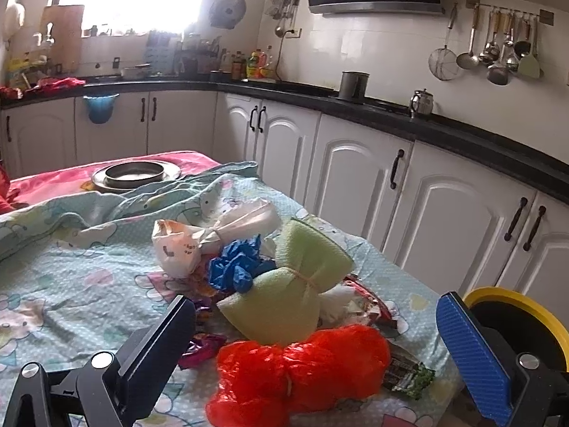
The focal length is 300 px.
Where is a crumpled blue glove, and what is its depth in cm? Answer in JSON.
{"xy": [236, 265], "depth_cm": 26.1}
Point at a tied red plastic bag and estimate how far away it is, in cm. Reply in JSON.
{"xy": [299, 375], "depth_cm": 17.3}
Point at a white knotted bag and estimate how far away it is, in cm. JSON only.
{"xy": [188, 246], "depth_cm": 29.5}
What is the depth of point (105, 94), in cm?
109.4
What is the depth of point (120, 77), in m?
1.429
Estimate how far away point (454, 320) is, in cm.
9.5
